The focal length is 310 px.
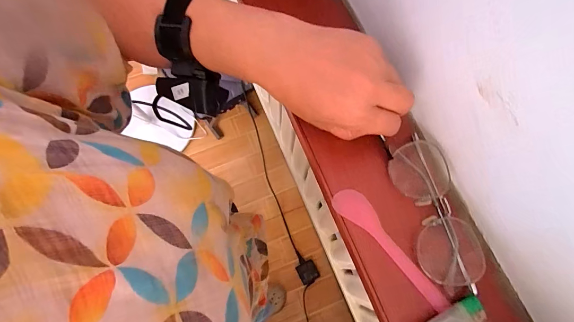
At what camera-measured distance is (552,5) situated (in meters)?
0.59

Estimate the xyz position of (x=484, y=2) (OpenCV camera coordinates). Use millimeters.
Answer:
(413, -332, 643)

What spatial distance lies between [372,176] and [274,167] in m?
1.14

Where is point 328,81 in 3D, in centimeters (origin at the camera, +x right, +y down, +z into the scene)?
(3.1, -5.9, 22.8)

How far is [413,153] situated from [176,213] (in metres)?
0.21

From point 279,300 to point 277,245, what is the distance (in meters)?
0.21

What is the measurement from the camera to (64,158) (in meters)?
0.20

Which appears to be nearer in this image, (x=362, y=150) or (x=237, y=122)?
(x=362, y=150)

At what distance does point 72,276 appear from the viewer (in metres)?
0.17

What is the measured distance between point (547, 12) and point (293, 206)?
1048 mm

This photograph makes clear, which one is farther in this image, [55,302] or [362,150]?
[362,150]

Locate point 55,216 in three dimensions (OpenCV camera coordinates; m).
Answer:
(-0.132, 0.032, 0.174)

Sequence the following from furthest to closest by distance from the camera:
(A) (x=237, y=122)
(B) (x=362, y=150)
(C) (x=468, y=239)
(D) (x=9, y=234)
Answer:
(A) (x=237, y=122) > (B) (x=362, y=150) > (C) (x=468, y=239) > (D) (x=9, y=234)

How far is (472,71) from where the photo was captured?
731 mm

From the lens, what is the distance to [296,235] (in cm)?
134.5

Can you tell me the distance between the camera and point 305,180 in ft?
2.75

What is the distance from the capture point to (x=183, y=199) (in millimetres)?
253

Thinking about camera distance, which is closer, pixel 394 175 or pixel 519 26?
pixel 394 175

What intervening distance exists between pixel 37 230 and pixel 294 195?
1254 mm

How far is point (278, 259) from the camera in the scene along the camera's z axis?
4.212 ft

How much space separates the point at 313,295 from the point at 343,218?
3.659ft

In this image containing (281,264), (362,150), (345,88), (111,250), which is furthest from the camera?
(281,264)

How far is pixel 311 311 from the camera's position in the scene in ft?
4.10
